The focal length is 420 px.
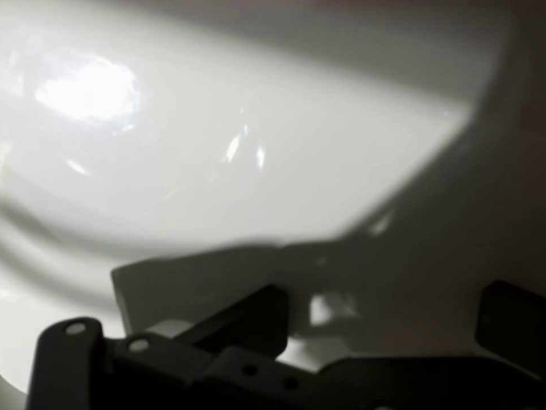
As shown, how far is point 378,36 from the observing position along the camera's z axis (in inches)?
4.77

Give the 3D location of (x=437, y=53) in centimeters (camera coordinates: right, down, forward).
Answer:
(4.8, -4.4, 12.0)

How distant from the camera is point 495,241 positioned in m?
0.138

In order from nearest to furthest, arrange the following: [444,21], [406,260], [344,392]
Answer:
[344,392], [444,21], [406,260]

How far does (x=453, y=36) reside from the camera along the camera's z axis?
11.8cm

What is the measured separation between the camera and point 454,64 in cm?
12.0

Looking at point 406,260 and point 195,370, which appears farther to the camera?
point 406,260

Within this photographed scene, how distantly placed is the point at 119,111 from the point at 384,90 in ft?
0.291

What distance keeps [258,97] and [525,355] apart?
116 millimetres

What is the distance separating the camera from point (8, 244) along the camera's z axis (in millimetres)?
173

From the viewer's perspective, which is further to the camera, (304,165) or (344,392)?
(304,165)

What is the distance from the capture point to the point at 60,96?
0.483 ft

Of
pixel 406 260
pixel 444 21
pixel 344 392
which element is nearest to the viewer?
pixel 344 392

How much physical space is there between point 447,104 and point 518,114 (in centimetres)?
2.1

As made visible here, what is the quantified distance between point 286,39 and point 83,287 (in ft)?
0.415

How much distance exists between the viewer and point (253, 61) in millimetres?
130

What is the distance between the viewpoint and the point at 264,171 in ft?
0.468

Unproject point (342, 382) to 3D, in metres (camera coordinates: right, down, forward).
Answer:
(0.013, 0.033, 0.077)

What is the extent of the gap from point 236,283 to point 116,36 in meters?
0.088

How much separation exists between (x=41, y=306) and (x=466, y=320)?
0.173 m

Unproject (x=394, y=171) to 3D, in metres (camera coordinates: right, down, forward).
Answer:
(0.040, -0.011, 0.135)

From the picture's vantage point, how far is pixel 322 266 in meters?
0.152

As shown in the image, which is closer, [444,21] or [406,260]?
[444,21]
